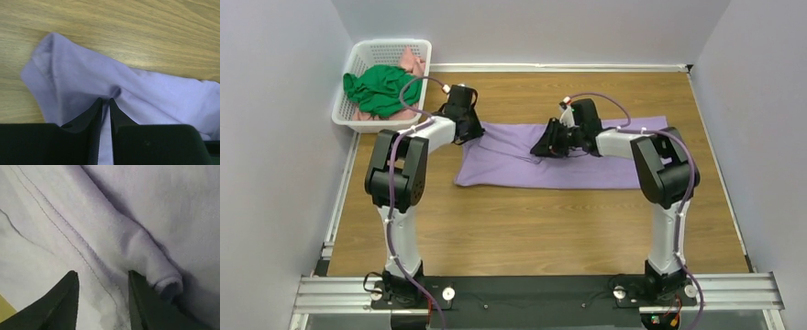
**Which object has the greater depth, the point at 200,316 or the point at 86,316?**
I think the point at 86,316.

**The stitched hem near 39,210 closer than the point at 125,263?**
No

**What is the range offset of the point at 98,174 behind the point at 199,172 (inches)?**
Roughly 1.7 inches.

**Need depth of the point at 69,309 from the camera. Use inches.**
About 5.0 inches.

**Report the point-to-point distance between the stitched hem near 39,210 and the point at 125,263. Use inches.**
approx 3.0 inches

